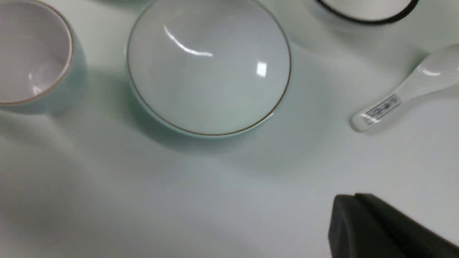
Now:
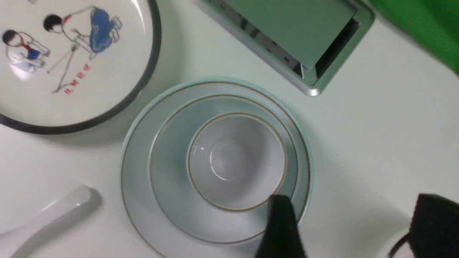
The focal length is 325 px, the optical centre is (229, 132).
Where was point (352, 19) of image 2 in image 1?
out of view
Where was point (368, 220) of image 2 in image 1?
out of view
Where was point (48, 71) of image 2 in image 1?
out of view
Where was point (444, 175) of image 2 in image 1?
out of view
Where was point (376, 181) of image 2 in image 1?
out of view
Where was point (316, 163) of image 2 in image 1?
out of view
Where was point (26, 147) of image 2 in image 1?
out of view
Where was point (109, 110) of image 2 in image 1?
out of view
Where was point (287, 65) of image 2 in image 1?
out of view
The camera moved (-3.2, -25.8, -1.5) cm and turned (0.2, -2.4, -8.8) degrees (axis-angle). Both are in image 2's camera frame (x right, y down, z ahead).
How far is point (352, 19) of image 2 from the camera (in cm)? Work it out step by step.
In image 1: out of view, so can't triangulate
Depth ≈ 34.9 cm
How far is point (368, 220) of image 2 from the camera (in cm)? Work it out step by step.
In image 1: out of view, so can't triangulate
Depth ≈ 34.4 cm
